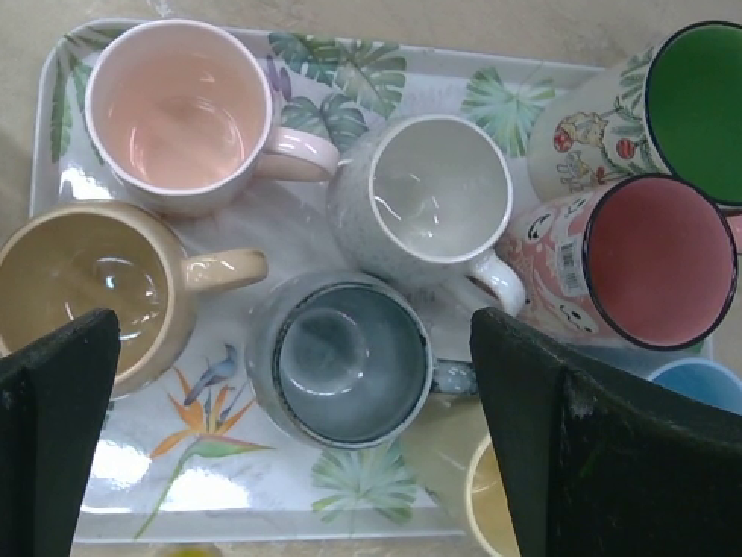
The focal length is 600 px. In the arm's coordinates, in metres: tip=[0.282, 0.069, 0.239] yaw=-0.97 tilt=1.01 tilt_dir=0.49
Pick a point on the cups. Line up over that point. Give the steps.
Cups: at (175, 111)
Going straight down, the gripper lands at: (239, 319)
Gap right in the image ≈ -0.040 m
Gap up in the image ≈ 0.123 m
Image right, in the arm's axes = (cos(yaw), sin(yaw)) = (cos(-0.97), sin(-0.97)) = (0.565, -0.825)
Image up, in the arm's axes = (-sin(yaw), cos(yaw)) = (0.825, 0.565)
Move = gap right × image right + gap up × image up = -0.040 × (0.565, -0.825) + 0.123 × (0.825, 0.565) = (0.079, 0.102) m
Goal = tip + move = (0.282, 0.069) + (0.079, 0.102) = (0.361, 0.171) m
Distance to move = √(0.079² + 0.102²) = 0.129 m
Lined up before moving (within 0.02 m)? 0.129 ≥ 0.02, so no
